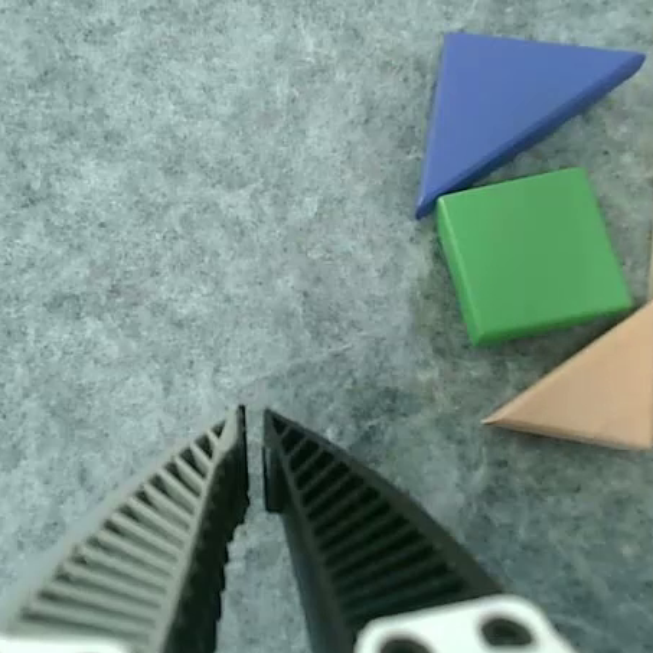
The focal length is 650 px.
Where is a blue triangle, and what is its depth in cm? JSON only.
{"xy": [512, 94], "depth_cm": 15.5}
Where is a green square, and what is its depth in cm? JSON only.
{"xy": [532, 252], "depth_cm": 14.6}
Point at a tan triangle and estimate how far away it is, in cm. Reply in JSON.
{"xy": [598, 397], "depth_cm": 13.9}
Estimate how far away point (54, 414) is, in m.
0.153
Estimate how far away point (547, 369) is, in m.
0.150
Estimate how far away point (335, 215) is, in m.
0.161
